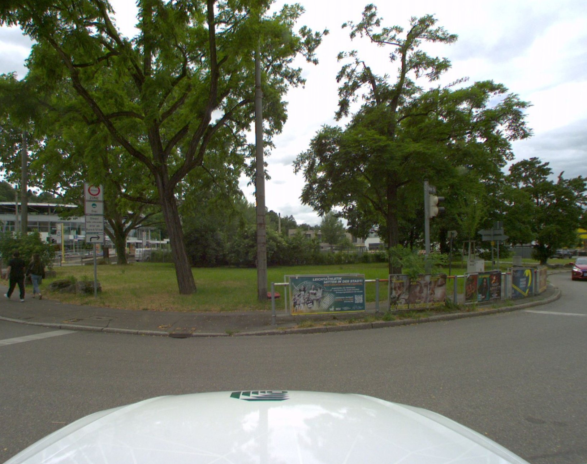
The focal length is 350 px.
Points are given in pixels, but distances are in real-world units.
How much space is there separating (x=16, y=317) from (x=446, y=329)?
428 inches

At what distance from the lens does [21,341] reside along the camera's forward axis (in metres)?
6.33

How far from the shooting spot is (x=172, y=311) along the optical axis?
976cm

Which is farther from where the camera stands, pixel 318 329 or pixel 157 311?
pixel 157 311

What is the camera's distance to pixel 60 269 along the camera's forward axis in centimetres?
2442

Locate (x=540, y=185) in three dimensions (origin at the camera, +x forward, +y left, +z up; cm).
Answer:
(4118, -2593, 475)

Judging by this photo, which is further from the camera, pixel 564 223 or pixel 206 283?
pixel 564 223

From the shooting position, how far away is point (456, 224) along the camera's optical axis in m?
28.7

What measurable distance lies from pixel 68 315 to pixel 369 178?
12173 mm

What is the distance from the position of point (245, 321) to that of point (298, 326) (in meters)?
1.39

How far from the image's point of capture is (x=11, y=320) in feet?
27.1

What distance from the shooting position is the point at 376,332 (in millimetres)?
7726

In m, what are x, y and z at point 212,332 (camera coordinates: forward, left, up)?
(7.63, 1.86, -2.25)

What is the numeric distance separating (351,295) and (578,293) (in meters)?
12.1

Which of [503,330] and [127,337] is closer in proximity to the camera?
[127,337]

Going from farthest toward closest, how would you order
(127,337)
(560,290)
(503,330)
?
1. (560,290)
2. (503,330)
3. (127,337)

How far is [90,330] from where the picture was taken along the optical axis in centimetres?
758

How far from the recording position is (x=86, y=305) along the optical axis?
10.6 metres

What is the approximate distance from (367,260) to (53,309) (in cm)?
3461

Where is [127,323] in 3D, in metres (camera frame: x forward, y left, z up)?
(8.16, 4.15, -2.23)

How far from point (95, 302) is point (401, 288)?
943 centimetres

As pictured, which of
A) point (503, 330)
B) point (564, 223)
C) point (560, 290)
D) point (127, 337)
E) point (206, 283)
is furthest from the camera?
point (564, 223)

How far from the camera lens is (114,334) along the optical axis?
736 centimetres
